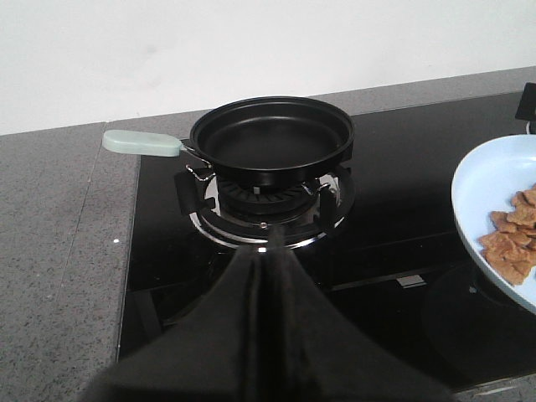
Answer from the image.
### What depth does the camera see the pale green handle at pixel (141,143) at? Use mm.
Approximately 338 millimetres

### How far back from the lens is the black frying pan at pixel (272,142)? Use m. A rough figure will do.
Approximately 0.45 metres

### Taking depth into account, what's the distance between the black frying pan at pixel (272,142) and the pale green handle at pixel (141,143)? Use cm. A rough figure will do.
Approximately 15 centimetres

